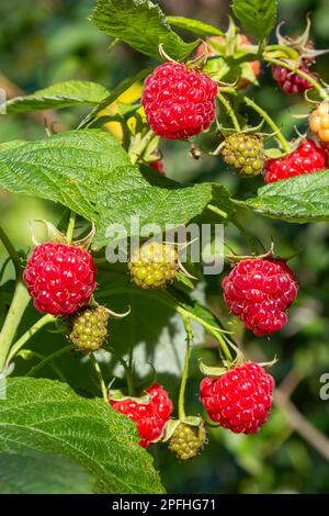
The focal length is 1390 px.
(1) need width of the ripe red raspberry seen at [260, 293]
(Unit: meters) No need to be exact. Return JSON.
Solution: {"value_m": 0.02}
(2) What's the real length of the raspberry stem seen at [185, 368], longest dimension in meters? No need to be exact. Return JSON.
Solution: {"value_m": 0.03}
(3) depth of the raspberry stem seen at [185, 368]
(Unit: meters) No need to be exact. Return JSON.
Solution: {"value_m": 0.39}
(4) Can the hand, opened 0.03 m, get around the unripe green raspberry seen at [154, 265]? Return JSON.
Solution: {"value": true}
